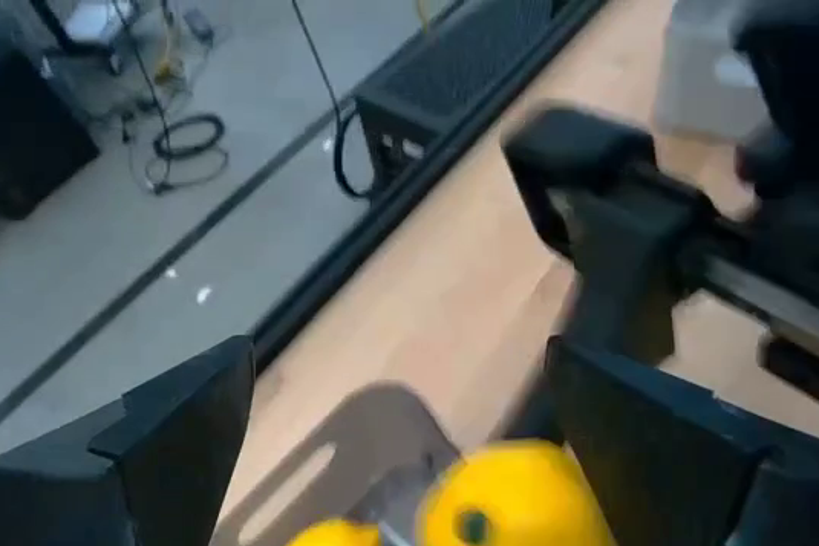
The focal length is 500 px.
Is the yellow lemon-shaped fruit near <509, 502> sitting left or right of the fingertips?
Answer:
right
